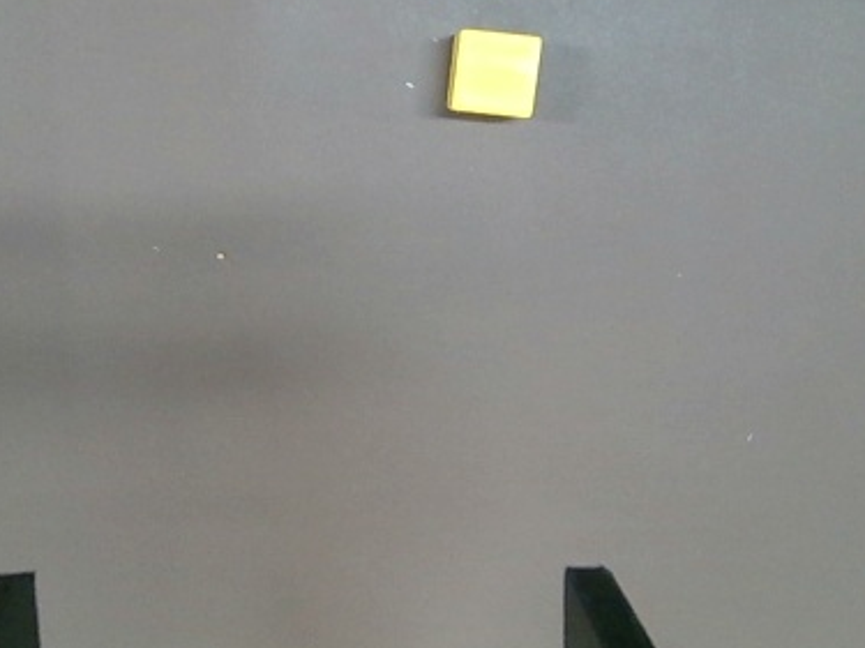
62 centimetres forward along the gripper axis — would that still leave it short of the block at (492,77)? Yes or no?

no

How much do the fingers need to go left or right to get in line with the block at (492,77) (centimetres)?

Estimate: 9.5 centimetres right.

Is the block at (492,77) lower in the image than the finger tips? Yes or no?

No.

